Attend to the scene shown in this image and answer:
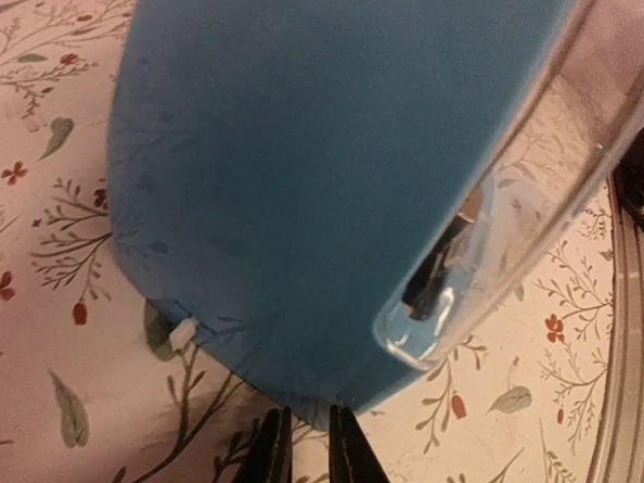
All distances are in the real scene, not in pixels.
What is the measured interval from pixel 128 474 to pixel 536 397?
17.5cm

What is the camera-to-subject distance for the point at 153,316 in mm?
117

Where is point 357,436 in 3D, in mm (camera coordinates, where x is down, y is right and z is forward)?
(45, 8, 78)

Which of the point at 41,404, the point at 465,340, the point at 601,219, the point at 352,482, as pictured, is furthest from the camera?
the point at 601,219

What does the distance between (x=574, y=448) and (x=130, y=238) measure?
0.22 meters

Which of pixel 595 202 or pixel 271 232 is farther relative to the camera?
pixel 595 202

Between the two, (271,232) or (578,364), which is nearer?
(271,232)

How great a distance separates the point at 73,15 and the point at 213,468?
0.28 meters

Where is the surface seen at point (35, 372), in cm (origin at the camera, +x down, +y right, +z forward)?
(4.4, -9.4, 9.1)

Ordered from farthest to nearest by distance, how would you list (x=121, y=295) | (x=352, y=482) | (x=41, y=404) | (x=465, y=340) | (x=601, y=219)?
(x=601, y=219), (x=465, y=340), (x=121, y=295), (x=41, y=404), (x=352, y=482)

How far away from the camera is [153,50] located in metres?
0.06

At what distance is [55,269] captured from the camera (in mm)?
111

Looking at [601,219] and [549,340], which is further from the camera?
[601,219]

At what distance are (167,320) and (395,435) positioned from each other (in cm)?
9.2

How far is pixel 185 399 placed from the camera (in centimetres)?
10.7

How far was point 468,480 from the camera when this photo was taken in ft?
0.39

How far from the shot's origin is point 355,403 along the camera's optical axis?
0.09 meters

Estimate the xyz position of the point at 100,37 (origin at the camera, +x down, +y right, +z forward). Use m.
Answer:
(-0.128, -0.138, 0.178)

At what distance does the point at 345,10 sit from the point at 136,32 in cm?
4.5

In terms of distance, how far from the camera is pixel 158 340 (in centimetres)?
11.3

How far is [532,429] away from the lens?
140mm

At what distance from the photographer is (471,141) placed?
1.80 inches
